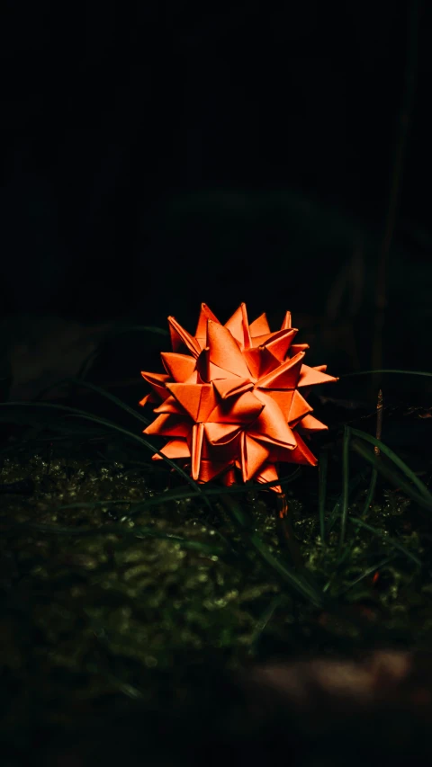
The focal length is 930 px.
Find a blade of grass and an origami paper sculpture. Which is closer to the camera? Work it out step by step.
Blade of grass: at (377, 452), depth ~ 40.3 cm
Origami paper sculpture: at (235, 399), depth ~ 35.9 cm
Compare the depths: 35.9 < 40.3
Closer to the camera: origami paper sculpture
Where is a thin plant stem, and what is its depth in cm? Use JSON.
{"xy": [345, 485], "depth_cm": 36.9}
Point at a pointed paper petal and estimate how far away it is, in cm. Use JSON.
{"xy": [225, 351], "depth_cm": 37.2}
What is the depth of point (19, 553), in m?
0.345
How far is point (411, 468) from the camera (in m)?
0.418
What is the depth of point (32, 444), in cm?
42.9
